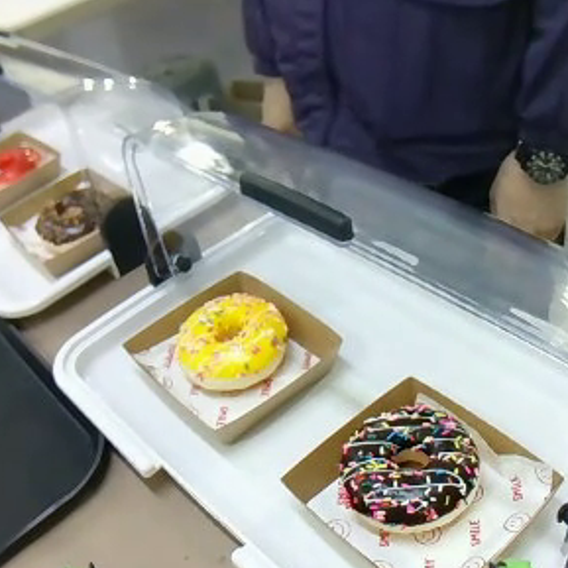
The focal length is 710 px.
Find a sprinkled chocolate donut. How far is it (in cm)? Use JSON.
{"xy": [411, 460], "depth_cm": 46.1}
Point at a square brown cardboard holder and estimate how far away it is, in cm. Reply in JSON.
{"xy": [311, 333], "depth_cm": 58.2}
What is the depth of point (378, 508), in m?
0.450
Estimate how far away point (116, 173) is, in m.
0.808
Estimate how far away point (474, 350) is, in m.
0.574
